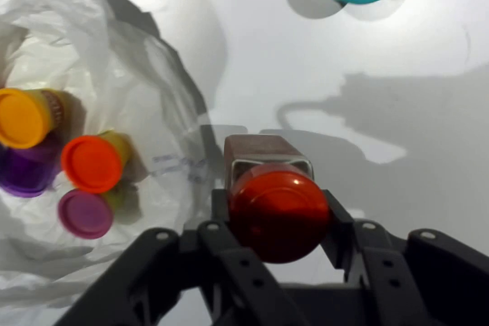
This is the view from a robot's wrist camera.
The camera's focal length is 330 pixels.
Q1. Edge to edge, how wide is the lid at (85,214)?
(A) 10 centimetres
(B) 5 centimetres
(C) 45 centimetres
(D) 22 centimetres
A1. B

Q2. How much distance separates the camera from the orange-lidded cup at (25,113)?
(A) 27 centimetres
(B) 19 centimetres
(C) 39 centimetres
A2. A

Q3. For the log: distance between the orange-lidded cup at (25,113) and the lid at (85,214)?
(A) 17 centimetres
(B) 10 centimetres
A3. B

